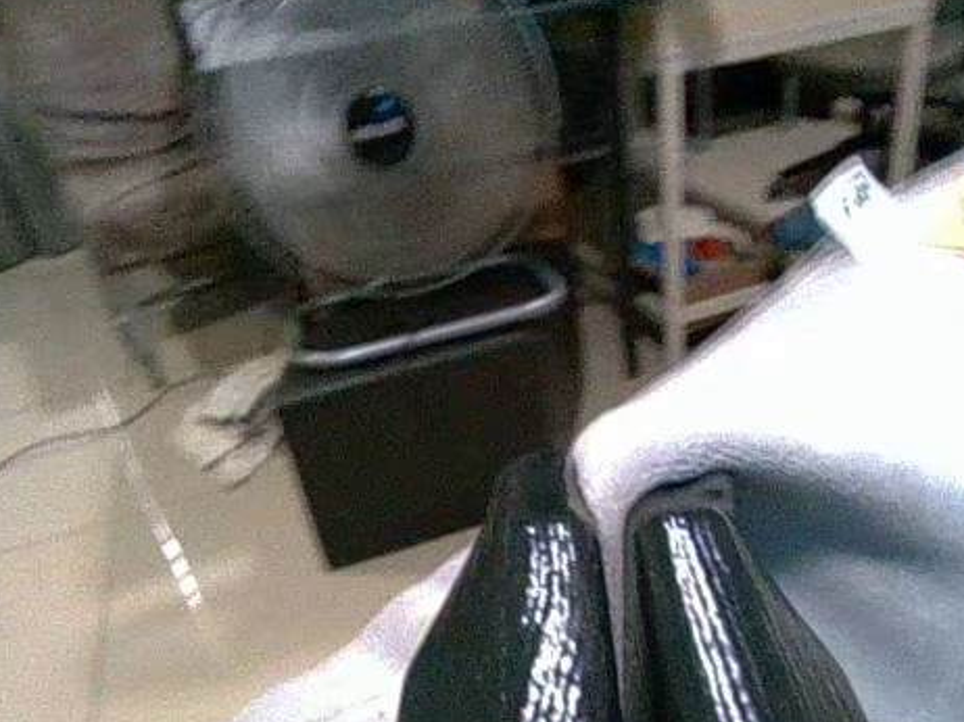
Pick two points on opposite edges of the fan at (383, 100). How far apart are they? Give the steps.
True size ≈ 41.3 cm
Opposite edges: (231, 164), (541, 36)
Size in the image = √((541 - 231)² + (164 - 36)²) = 335 px
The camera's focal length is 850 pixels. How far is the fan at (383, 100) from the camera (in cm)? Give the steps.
Distance from the camera = focal length · true size / size in the image = 850 · 41.3 / 335 = 104.8 cm
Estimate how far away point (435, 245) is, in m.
1.119
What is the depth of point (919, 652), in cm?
9.2
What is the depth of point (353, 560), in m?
1.232
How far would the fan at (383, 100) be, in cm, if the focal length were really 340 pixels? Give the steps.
Distance from the camera = focal length · true size / size in the image = 340 · 41.3 / 335 = 41.9 cm
